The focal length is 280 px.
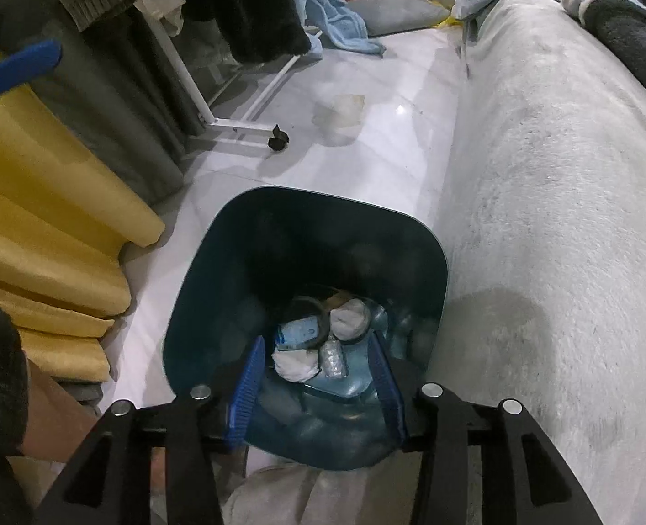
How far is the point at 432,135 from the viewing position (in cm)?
60.3

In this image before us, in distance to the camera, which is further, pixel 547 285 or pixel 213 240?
pixel 213 240

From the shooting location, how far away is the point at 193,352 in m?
0.26

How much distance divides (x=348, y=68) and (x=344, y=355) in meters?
0.82

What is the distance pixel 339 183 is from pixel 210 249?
15.40 inches

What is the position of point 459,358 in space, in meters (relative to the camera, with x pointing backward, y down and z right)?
(-0.134, 0.052, 0.075)

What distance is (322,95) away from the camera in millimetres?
694

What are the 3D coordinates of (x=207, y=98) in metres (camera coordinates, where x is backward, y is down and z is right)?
(-0.668, -0.482, -0.335)

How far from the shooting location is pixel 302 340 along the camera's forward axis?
0.44 metres

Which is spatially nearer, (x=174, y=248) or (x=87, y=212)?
(x=87, y=212)

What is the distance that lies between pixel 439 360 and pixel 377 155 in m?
0.54

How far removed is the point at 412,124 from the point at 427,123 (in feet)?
0.14

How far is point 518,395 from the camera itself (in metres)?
0.08

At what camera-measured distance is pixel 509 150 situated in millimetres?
157

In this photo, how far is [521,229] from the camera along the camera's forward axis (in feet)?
0.40

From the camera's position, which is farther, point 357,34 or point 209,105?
point 357,34

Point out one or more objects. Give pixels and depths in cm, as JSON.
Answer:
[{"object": "blue towel", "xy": [340, 25], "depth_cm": 75.3}, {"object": "clothes rack", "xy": [234, 126], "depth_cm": 60.3}]

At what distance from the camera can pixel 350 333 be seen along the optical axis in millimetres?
442
